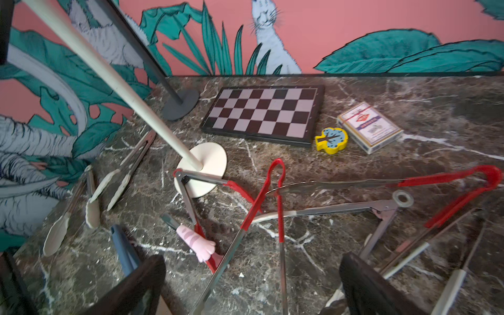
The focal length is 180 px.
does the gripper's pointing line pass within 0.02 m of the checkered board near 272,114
no
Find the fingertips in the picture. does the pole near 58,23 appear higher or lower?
In the picture, the pole near 58,23 appears higher than the fingertips.
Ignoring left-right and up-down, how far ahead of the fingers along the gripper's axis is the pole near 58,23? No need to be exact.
Still 0.17 m.
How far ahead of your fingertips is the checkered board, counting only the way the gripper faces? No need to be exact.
Something like 0.34 m.
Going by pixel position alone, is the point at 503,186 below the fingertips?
No.
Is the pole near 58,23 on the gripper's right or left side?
My answer: left.
